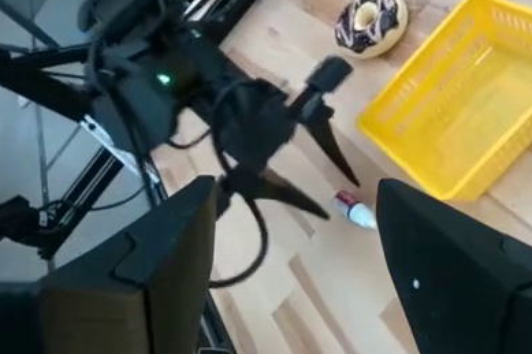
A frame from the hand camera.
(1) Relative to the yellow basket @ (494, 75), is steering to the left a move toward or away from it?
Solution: away from
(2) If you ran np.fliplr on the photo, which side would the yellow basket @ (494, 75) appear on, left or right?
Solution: left
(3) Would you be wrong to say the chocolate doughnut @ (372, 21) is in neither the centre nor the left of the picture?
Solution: no
